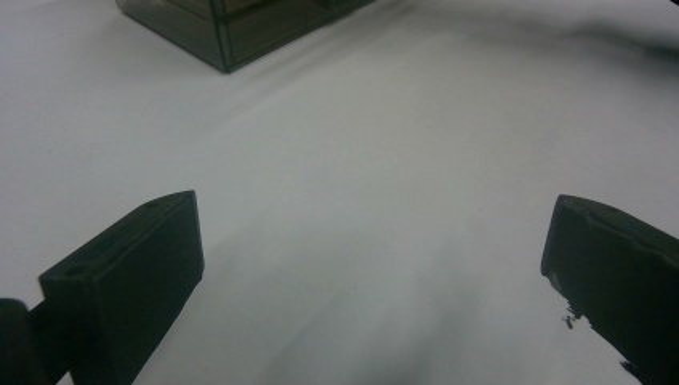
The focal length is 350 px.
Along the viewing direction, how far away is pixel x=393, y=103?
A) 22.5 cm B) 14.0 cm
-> A) 22.5 cm
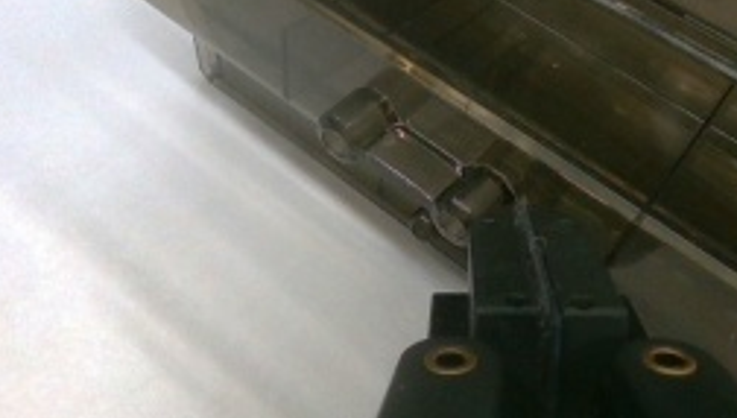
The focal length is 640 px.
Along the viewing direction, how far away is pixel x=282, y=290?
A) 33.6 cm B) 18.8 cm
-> B) 18.8 cm
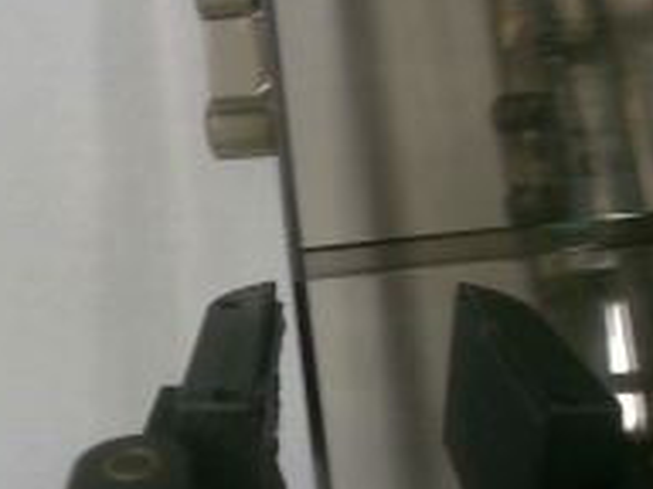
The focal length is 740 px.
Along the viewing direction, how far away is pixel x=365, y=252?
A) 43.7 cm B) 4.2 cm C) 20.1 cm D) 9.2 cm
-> C) 20.1 cm
